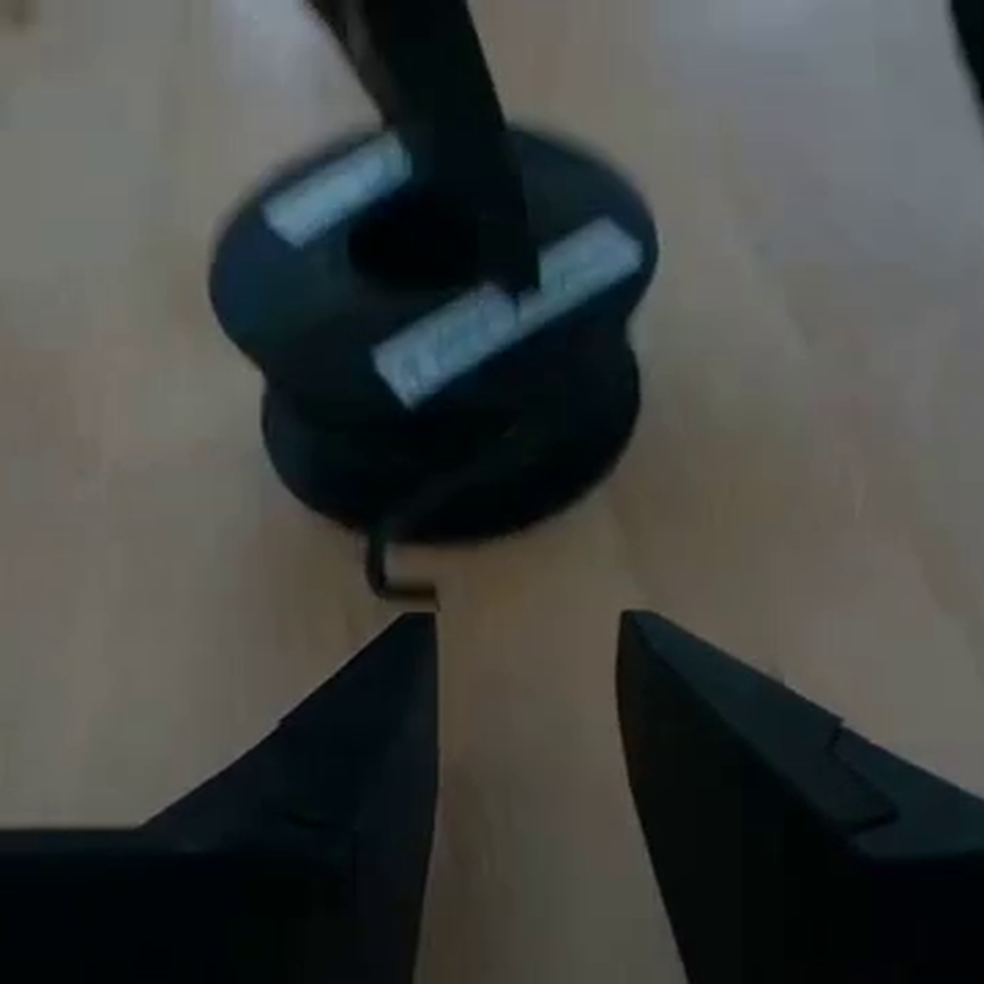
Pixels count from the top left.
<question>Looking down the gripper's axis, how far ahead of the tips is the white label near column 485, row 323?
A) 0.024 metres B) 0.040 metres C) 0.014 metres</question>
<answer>A</answer>
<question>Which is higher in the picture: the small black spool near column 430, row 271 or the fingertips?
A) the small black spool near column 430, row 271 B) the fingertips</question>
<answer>A</answer>
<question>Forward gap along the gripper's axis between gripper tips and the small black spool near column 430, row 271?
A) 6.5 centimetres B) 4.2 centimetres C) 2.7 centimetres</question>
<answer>B</answer>
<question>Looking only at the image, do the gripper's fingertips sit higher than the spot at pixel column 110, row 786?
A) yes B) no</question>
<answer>A</answer>
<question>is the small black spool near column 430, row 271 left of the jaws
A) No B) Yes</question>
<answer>B</answer>
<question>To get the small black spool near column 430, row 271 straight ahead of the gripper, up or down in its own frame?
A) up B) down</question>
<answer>A</answer>
